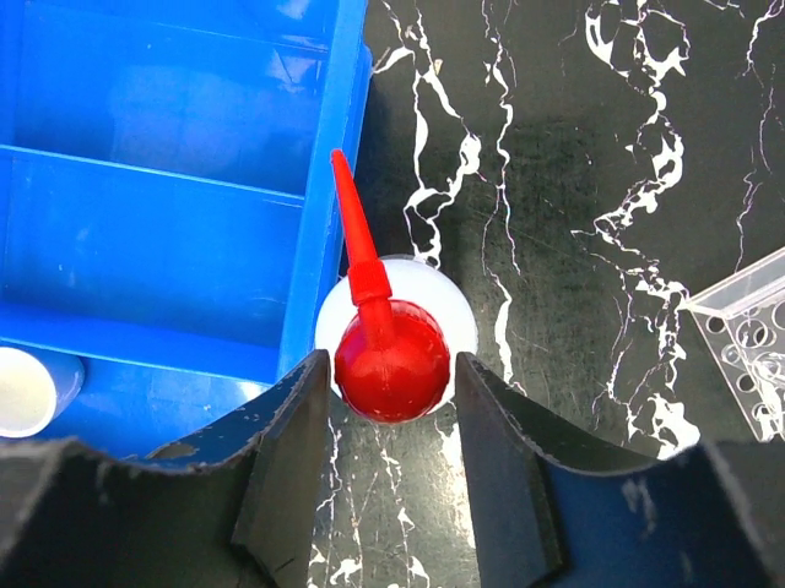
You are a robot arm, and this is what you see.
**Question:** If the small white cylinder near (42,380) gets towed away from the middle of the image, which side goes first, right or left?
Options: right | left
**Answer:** left

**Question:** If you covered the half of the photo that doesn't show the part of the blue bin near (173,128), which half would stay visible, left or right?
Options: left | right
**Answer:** left

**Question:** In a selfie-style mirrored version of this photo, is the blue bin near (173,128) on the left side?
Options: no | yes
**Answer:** no

